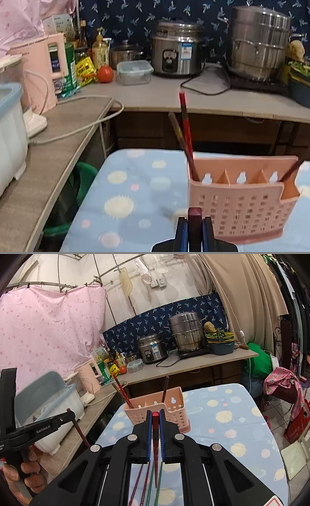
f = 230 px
Input: Need depth of the light-blue cloth at (126, 220) from the camera.
Output: approx. 41.9 cm
Input: distance from the light-blue cloth at (126, 220) to the pink holder at (241, 209)?
Output: approx. 22.2 cm
Input: Which one's nearer, pixel (75, 198) or the pink holder at (241, 209)?
Output: the pink holder at (241, 209)
Input: whats closer to the camera pixel (136, 12) or pixel (265, 151)
Output: pixel (265, 151)
Input: Pixel (47, 206) or pixel (274, 33): which one is farther away from the camera?
Output: pixel (274, 33)
Input: Pixel (283, 239) from pixel (265, 151), distance?
Output: approx. 71.1 cm
Input: How far apart, point to point, are pixel (47, 206) and pixel (136, 12)?
Output: approx. 113.3 cm
Input: Depth of pixel (121, 13) from the viewer?
Output: approx. 120.9 cm
